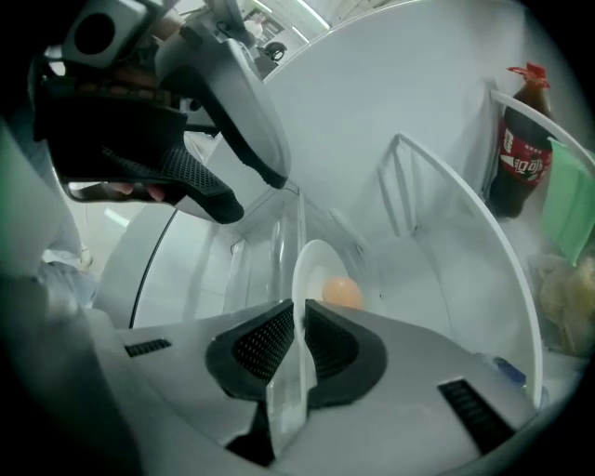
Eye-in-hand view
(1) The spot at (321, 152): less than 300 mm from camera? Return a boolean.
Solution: true
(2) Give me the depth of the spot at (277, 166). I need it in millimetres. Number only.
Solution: 64
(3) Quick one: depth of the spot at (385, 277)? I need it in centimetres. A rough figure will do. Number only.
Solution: 32
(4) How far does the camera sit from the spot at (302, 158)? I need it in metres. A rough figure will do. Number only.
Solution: 0.18
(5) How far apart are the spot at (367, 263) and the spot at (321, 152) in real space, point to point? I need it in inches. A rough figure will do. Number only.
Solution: 12
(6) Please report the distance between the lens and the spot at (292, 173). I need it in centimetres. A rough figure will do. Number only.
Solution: 20
